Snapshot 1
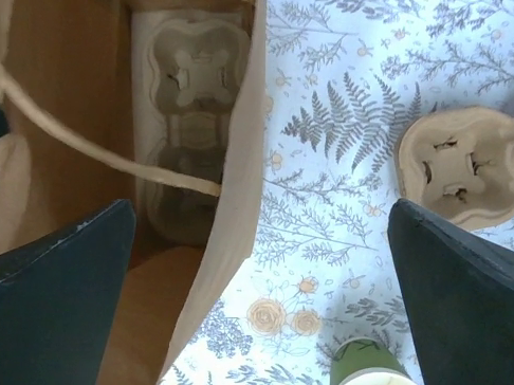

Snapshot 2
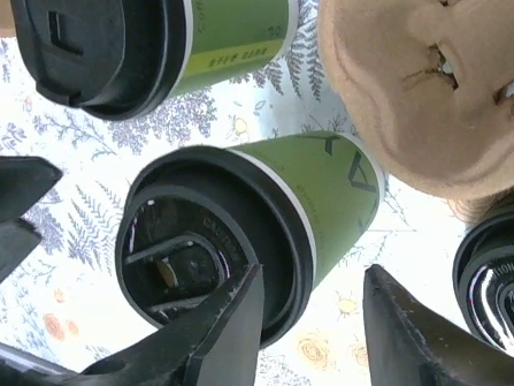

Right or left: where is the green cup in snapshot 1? Right
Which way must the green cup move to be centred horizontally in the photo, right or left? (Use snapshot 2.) Right
